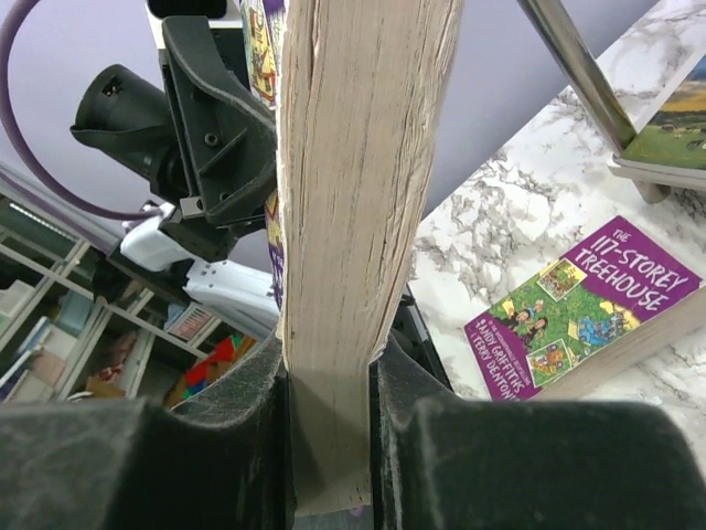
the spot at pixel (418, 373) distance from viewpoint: 93 mm.
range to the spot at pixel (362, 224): 86 mm.
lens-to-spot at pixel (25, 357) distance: 1975 mm.
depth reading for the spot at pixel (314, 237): 87 mm.
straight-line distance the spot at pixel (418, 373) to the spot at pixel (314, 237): 36 mm.
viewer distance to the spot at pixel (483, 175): 679 mm.
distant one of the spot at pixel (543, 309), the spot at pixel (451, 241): The spot at pixel (451, 241).
